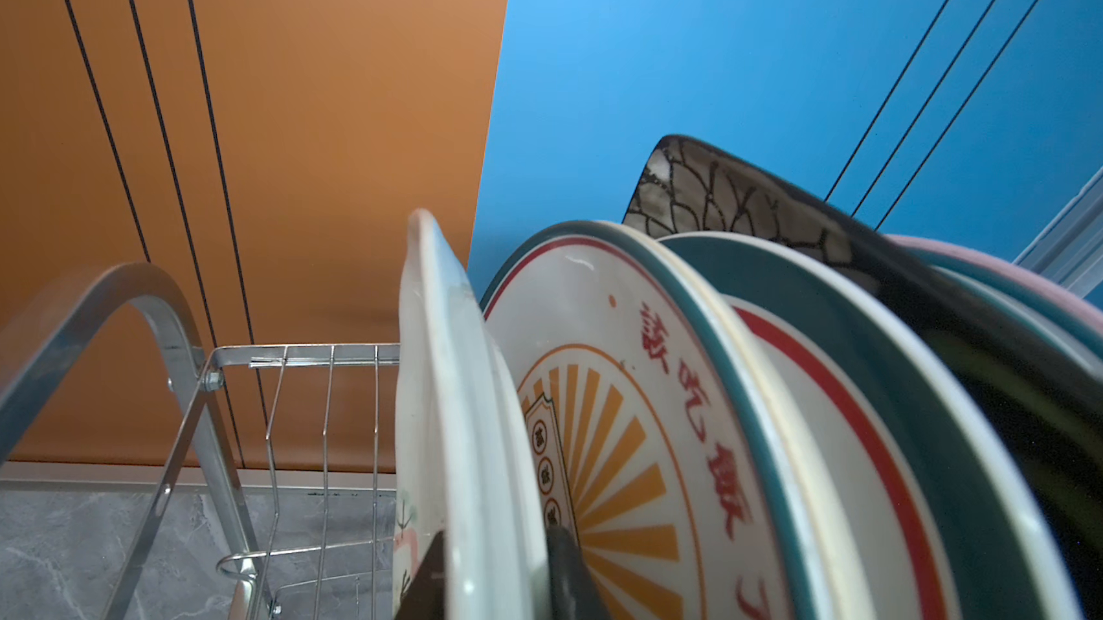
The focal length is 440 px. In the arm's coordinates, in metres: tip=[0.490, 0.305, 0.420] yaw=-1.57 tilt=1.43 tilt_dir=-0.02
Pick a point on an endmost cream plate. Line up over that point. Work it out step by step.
Endmost cream plate: at (466, 396)
Where the gripper would land: (496, 550)
Offset right in the image ≈ -0.010 m
Offset up in the image ≈ 0.013 m
Image right, in the arm's axes = (cos(yaw), sin(yaw)) = (cos(-1.57), sin(-1.57)) = (0.001, -1.000)
Image up, in the arm's axes = (-sin(yaw), cos(yaw)) = (1.000, 0.001)
Move = offset right · image right + offset up · image up = -0.010 · (0.001, -1.000) + 0.013 · (1.000, 0.001) = (0.013, 0.010) m
Goal = tip + move = (0.490, 0.305) + (0.013, 0.010) = (0.503, 0.315) m
Length of the move = √(0.013² + 0.010²) = 0.016 m
Lined up before the move (within 0.02 m)? 0.016 < 0.02, so yes
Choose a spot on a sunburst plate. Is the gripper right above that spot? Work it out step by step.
Sunburst plate: at (621, 463)
Where the gripper would land: (496, 550)
Offset right in the image ≈ 0.034 m
Offset up in the image ≈ 0.024 m
Image right, in the arm's axes = (cos(yaw), sin(yaw)) = (cos(-1.57), sin(-1.57)) = (0.001, -1.000)
Image up, in the arm's axes = (-sin(yaw), cos(yaw)) = (1.000, 0.001)
Move = offset right · image right + offset up · image up = 0.034 · (0.001, -1.000) + 0.024 · (1.000, 0.001) = (0.024, -0.034) m
Goal = tip + move = (0.490, 0.305) + (0.024, -0.034) = (0.514, 0.271) m
Length of the move = √(0.024² + (-0.034)²) = 0.042 m
Lined up (within 0.02 m)? 0.042 ≥ 0.02, so no
